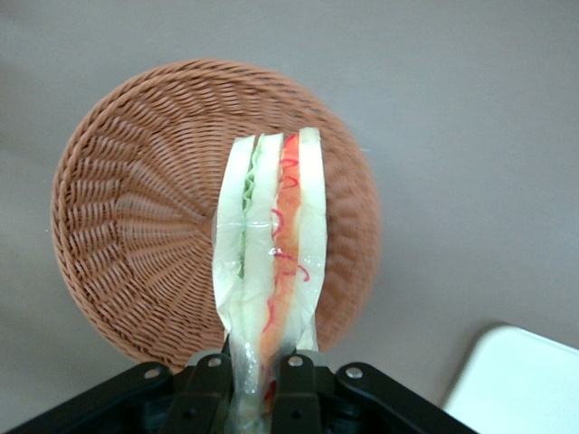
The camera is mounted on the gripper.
Input: Say how much deeper the tray at x=519, y=384 sits than the sandwich at x=271, y=262.
[A] 0.128m
[B] 0.234m
[C] 0.070m
[D] 0.426m
Output: [B]
Input: Which is farther away in this picture, the basket at x=127, y=227 or the spot at pixel x=27, y=397?
[A] the spot at pixel x=27, y=397
[B] the basket at x=127, y=227
Output: [A]
Input: From this vantage point, how far off is the spot at pixel x=138, y=421?
[A] 0.053m
[B] 0.405m
[C] 0.105m
[D] 0.206m
Output: [C]
Input: Need depth of the spot at pixel x=348, y=186 from the camera.
[A] 0.581m
[B] 0.302m
[C] 1.116m
[D] 0.157m
Output: [B]
Input: Work out how far the spot at pixel x=524, y=379 is from the camera's viewpoint.
[A] 0.373m
[B] 0.104m
[C] 0.197m
Output: [A]
Input: Which is farther away in this picture, the spot at pixel x=308, y=225 or the spot at pixel x=51, y=59?
[A] the spot at pixel x=51, y=59
[B] the spot at pixel x=308, y=225
Output: [A]
Input: distance from camera to the spot at pixel x=292, y=255?
[A] 0.029m
[B] 0.142m
[C] 0.065m
Output: [B]
